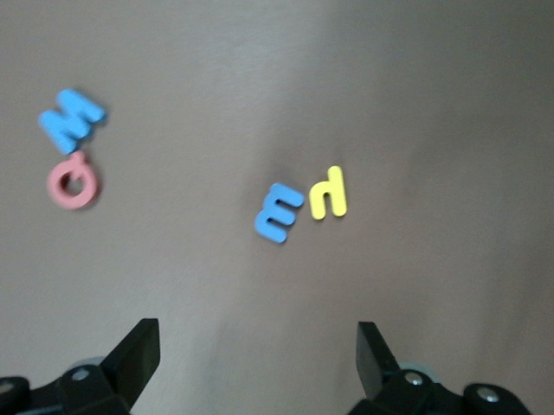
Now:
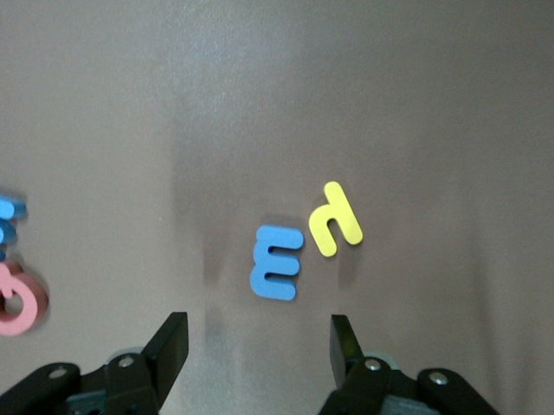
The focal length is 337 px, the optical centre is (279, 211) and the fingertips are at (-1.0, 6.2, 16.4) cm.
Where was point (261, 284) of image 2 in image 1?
[262, 224]
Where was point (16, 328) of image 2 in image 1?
[70, 205]
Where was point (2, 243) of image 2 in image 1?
[82, 138]
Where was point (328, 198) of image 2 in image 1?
[329, 177]
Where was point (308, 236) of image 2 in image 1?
[307, 200]
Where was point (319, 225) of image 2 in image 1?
[317, 194]
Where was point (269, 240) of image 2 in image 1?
[278, 195]
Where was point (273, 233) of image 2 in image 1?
[283, 191]
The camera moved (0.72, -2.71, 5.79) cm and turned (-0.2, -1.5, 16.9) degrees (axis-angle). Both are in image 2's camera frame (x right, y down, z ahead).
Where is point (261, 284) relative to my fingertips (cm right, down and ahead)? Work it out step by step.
Same point in image 1: (262, 224)
Lens distortion: small
Corrected for the turn = (262, 224) rotated by (0.2, 1.5, -16.9) degrees = (275, 226)
Disparity in y = 226 - 284 = -58 px
Pixels from centre = 226 - 211 = 15 px
Depth = (focal length · move down - pixels from centre · move ahead) / disparity = (337 · (-2.71) - 15 · 5.79) / (-58) = (-913.27 - 86.85) / (-58) = -1000.12 / (-58) = 17.2 cm
Right of the camera = (x - centre x) · depth / focal length = (261 - 279) · 17.2 / 337 = -0.9 cm
Down from the camera = (y - centre y) · depth / focal length = (284 - 211) · 17.2 / 337 = 3.7 cm
Offset = (right, down, depth) - fingertips = (-0.9, 3.7, 17.2) - (-1.0, 6.2, 16.4) = (0.1, -2.5, 0.8) cm
Between the fingers? no
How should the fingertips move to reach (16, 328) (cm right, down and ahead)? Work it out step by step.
Same point in image 1: (70, 205)
Lens distortion: small
Corrected for the turn = (70, 205) rotated by (0.2, 1.5, -16.9) degrees = (89, 263)
Disparity in x = 89 - 16 = 73 px
Pixels from centre = 89 - 279 = -190 px
Depth = (focal length · move right - pixels from centre · move ahead) / disparity = (337 · 0.72 - (-190) · 5.79) / 73 = (242.64 - (-1100.1)) / 73 = 1342.74 / 73 = 18.4 cm
Right of the camera ≈ -14.5 cm
Down from the camera ≈ 6.5 cm
Offset = (right, down, depth) - fingertips = (-14.5, 6.5, 18.4) - (-1.0, 6.2, 16.4) = (-13.5, 0.3, 2.0) cm
Between the fingers? no
